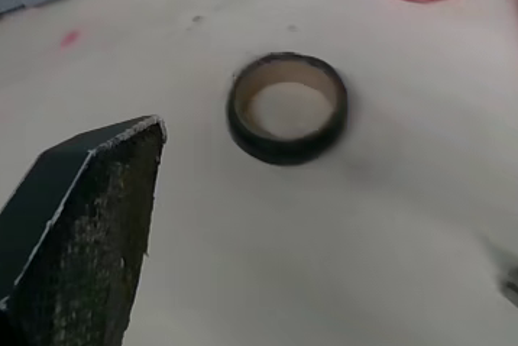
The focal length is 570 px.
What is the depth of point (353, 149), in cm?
21.0
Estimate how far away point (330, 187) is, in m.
0.200
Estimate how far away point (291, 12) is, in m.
0.254
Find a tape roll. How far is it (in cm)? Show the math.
Pixel: (285, 67)
Edge pixels: (227, 109), (347, 109)
Apparent span = 347 - 227 = 120 px
True span: about 4.4 cm
Distance = focal length * true span / apparent span = 570 * 4.4 / 120 = 20.9 cm
